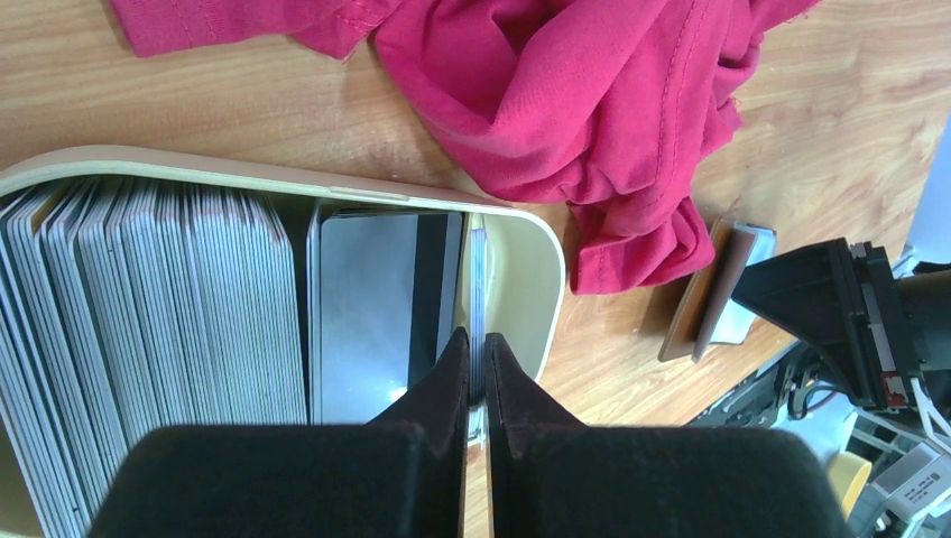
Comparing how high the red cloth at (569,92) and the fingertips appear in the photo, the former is higher.
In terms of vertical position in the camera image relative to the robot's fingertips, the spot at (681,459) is further down.
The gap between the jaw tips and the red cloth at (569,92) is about 78 mm.
